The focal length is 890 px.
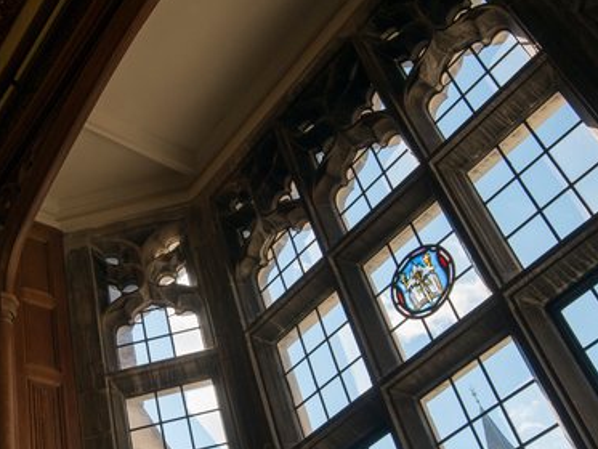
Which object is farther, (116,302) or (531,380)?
(116,302)

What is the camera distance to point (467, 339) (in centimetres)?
453

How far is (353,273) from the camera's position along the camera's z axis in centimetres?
546

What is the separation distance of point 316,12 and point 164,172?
1.65 metres

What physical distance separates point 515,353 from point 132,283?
3.11 metres

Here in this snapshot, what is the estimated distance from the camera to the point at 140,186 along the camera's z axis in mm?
6885

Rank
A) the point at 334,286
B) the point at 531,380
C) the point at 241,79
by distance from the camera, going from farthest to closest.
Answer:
the point at 241,79 → the point at 334,286 → the point at 531,380

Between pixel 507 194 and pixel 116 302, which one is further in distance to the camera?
pixel 116 302

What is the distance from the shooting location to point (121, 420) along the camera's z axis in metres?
5.69

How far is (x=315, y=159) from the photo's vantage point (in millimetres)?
6172

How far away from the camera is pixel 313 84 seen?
630 centimetres

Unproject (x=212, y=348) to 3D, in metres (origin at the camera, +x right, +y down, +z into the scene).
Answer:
(-0.59, 0.84, 5.88)

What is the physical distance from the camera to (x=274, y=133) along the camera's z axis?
6430 mm

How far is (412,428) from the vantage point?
15.2ft

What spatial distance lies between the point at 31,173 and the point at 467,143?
98.8 inches

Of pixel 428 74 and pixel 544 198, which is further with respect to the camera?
pixel 428 74

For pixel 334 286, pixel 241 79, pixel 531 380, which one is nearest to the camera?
pixel 531 380

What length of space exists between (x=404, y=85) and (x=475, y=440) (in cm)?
229

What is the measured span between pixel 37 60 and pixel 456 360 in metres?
3.08

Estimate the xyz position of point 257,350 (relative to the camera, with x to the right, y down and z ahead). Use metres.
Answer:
(-0.28, 0.83, 5.74)

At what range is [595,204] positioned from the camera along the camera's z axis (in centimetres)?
435

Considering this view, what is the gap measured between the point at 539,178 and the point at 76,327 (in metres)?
3.26

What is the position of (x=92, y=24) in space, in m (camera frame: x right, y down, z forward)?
(-1.16, -1.10, 4.98)
